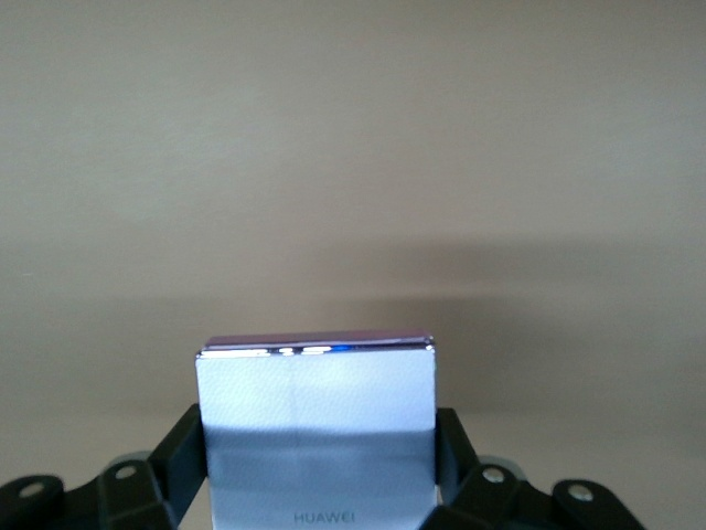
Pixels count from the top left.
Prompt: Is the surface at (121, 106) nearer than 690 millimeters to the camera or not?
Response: yep

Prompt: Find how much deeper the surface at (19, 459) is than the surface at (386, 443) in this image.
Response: Roughly 206 millimeters.

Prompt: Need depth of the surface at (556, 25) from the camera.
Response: Depth: 287 millimeters.

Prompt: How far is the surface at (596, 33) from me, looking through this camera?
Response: 287 millimeters.

